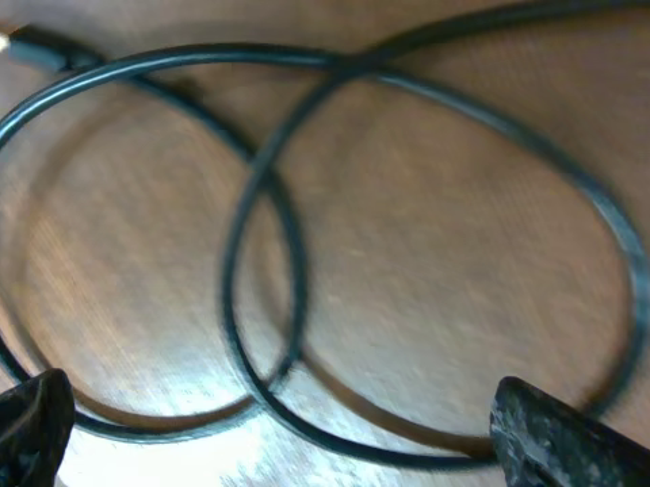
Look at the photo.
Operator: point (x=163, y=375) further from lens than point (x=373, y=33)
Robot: yes
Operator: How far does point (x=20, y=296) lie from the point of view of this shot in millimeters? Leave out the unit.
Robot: 163
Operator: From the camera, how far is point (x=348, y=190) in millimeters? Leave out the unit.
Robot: 145
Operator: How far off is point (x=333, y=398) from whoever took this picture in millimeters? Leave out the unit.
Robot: 162
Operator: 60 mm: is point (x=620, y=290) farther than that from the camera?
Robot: yes
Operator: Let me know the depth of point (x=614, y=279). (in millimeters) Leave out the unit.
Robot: 146
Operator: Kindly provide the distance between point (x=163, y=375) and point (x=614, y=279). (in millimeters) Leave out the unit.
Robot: 160
